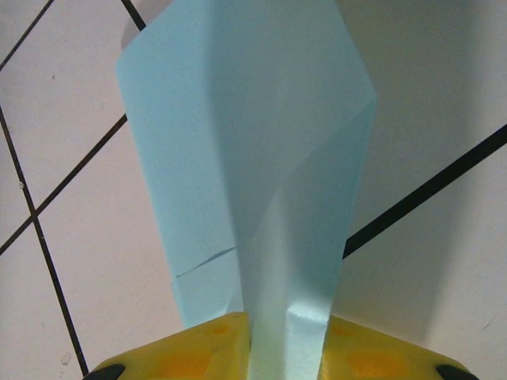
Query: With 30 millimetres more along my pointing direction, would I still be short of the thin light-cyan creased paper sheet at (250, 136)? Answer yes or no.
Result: yes
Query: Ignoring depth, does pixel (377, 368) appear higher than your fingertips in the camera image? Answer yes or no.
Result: no
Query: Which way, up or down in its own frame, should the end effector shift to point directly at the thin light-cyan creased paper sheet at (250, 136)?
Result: up
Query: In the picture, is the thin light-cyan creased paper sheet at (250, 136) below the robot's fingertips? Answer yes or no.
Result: no
